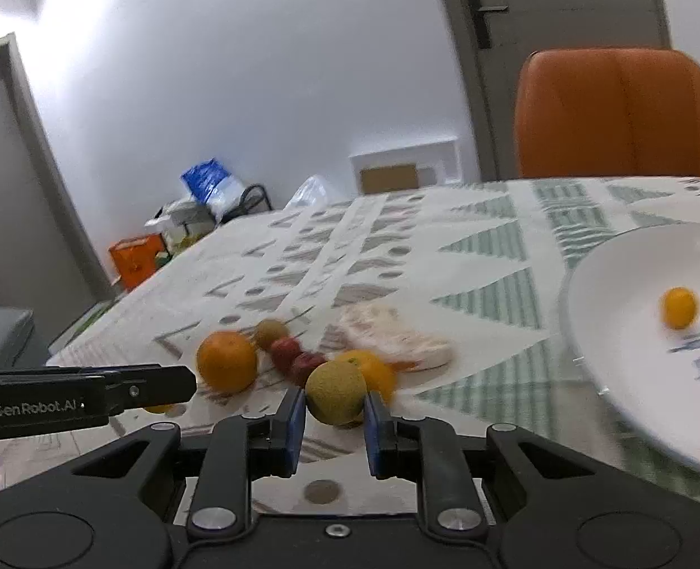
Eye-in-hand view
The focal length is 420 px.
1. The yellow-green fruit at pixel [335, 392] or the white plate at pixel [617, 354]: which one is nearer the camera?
yellow-green fruit
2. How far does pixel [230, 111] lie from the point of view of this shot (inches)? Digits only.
70.9
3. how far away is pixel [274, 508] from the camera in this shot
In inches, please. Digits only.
6.9
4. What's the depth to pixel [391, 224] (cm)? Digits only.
42.4
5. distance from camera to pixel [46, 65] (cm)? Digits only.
192.3
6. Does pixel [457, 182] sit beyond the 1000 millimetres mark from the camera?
Yes
